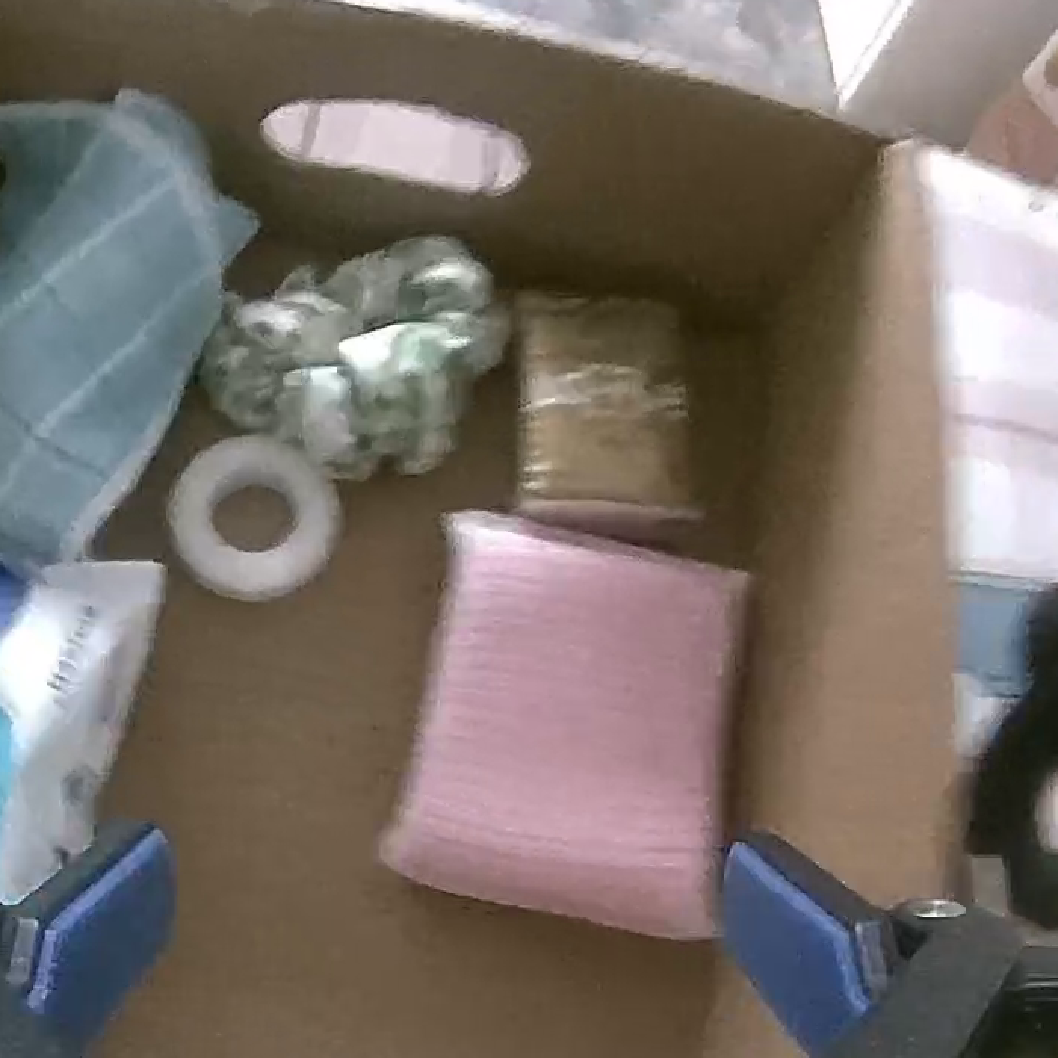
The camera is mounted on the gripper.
### After rotating this photo by 180 degrees, is the green scrunchie at (365, 352) to the left or right of the gold packet at (606, 405)?
right

### If the image centre were the origin and the x-axis pointed right, would the teal towel at (70, 360)'s x value be negative or positive?
negative

